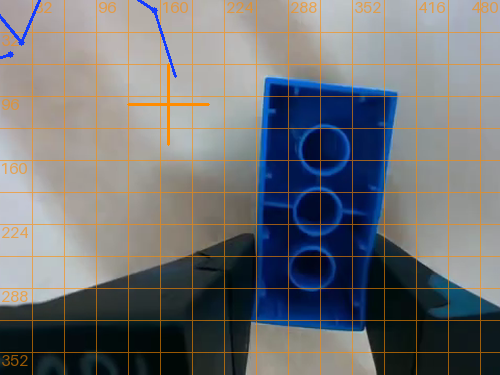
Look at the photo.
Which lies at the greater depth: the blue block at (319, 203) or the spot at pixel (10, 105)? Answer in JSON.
{"answer": "spot at pixel (10, 105)"}

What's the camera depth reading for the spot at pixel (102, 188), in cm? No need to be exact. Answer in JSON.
{"answer_cm": 12}

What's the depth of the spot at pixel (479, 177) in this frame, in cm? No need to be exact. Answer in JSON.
{"answer_cm": 10}

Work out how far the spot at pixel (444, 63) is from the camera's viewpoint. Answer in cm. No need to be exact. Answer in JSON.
{"answer_cm": 10}

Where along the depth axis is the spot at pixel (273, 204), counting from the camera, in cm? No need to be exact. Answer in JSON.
{"answer_cm": 9}

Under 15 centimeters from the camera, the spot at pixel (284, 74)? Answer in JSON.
{"answer": true}

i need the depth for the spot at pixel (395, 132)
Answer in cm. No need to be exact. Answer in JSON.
{"answer_cm": 10}

